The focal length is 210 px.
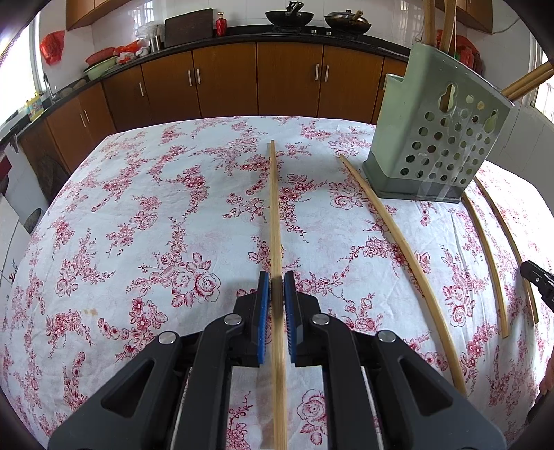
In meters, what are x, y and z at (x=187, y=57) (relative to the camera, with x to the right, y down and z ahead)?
(-0.529, -0.999, 0.896)

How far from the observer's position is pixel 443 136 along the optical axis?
12.7 cm

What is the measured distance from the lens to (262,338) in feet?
0.23

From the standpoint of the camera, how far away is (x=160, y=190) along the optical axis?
0.19 m

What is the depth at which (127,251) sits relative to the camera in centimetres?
14.1

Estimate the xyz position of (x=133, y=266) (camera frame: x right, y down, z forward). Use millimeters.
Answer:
(-108, 31, 133)

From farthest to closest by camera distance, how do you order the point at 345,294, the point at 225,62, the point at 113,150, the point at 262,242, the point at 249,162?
the point at 225,62
the point at 113,150
the point at 249,162
the point at 262,242
the point at 345,294

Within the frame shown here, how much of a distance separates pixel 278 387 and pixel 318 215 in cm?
12.7

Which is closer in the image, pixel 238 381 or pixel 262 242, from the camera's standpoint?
pixel 238 381

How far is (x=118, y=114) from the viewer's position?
1.12m

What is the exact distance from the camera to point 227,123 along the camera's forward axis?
26.6cm

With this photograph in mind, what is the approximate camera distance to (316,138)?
24.5cm

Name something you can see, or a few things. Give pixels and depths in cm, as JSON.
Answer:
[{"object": "counter run brown cabinets", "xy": [225, 80], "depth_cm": 104.7}, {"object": "flowered cloth", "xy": [138, 215], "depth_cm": 16.5}, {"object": "holder", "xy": [432, 138], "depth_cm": 13.1}, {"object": "chopstick", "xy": [275, 221], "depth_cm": 16.0}]

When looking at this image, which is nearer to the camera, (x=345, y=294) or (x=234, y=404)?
(x=234, y=404)

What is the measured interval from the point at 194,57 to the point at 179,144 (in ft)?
3.83

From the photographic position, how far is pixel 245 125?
0.856 ft

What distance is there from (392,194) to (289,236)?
0.11m

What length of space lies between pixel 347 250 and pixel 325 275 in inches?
1.05
